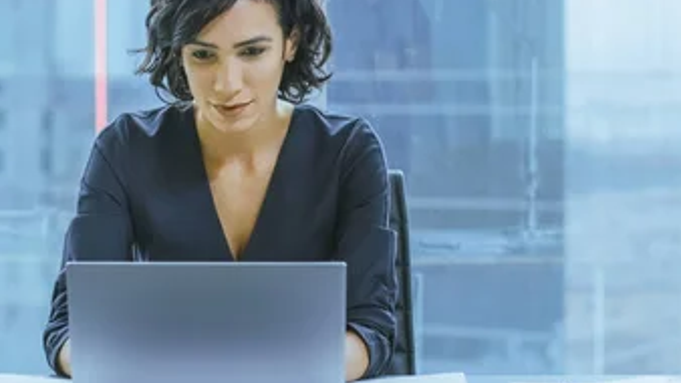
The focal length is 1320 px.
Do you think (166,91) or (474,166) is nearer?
(166,91)

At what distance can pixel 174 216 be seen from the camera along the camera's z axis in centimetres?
200

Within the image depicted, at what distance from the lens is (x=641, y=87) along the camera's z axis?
127 inches

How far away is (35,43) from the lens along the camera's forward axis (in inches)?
128

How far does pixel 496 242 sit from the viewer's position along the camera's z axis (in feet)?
10.7

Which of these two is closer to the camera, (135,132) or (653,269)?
(135,132)

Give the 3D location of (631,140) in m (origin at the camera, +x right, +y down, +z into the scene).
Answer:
(0.70, -0.13, 3.25)

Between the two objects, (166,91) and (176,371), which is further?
(166,91)

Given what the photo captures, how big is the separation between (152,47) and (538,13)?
144cm

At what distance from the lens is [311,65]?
6.99 feet

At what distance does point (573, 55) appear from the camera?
127 inches

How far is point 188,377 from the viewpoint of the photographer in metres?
1.42

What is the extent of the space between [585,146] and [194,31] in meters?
1.58

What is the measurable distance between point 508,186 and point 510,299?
11.2 inches

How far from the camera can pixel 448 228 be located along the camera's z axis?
10.7 ft

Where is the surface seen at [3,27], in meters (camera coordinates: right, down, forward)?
(-0.85, -0.41, 3.25)

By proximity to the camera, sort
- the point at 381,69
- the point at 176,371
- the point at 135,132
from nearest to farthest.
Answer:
the point at 176,371, the point at 135,132, the point at 381,69

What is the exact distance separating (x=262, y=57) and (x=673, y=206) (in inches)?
65.4

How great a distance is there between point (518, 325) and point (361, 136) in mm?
1370

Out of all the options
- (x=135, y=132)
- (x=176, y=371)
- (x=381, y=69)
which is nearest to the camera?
(x=176, y=371)

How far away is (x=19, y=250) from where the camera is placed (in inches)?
130

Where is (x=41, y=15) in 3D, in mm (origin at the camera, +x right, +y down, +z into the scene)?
(-747, -441, 3250)

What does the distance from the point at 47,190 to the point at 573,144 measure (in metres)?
1.31
